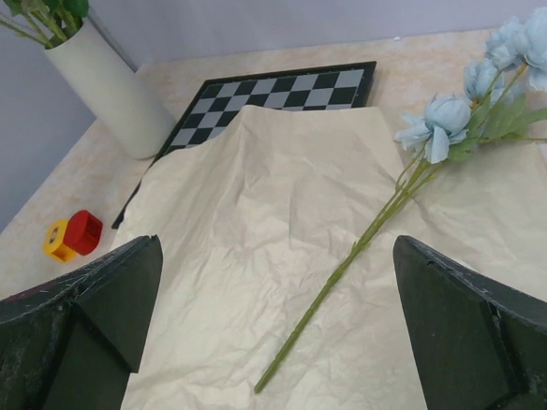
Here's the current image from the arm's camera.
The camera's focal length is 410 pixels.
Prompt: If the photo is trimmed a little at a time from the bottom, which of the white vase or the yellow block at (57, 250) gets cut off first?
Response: the yellow block

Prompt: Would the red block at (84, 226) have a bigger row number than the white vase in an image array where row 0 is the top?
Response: yes

